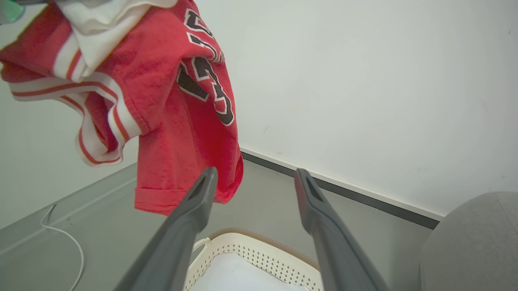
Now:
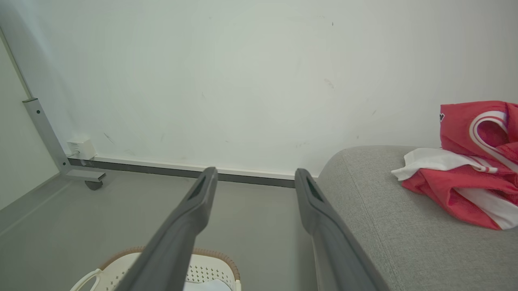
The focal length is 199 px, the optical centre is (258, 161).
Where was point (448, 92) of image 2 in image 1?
out of view
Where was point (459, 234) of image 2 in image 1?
out of view
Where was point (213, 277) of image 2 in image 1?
[302, 283]
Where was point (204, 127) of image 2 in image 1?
[312, 128]
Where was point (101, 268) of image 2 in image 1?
[210, 238]
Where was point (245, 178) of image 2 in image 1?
[340, 189]
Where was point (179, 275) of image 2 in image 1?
on the gripper
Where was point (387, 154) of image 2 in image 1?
out of view
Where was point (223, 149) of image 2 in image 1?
[325, 154]
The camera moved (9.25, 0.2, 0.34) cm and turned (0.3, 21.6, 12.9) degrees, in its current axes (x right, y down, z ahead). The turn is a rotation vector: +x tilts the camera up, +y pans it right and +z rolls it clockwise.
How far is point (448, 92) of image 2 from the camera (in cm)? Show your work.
In image 1: out of view, so can't triangulate
Depth ≈ 58.3 cm
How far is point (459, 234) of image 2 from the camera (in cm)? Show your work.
In image 1: out of view, so can't triangulate
Depth ≈ 23.3 cm
